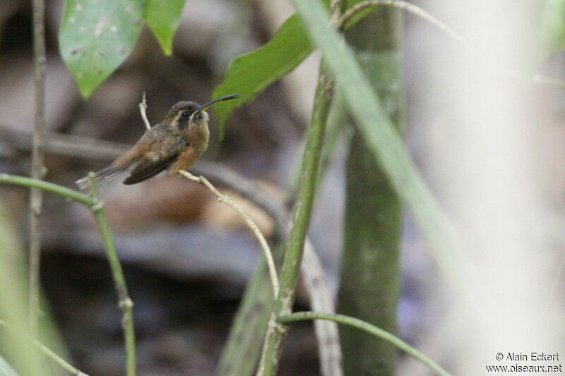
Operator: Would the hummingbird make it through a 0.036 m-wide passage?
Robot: yep
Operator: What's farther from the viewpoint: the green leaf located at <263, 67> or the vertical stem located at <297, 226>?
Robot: green leaf
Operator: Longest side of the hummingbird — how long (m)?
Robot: 0.094
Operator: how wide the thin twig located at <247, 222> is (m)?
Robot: 0.003
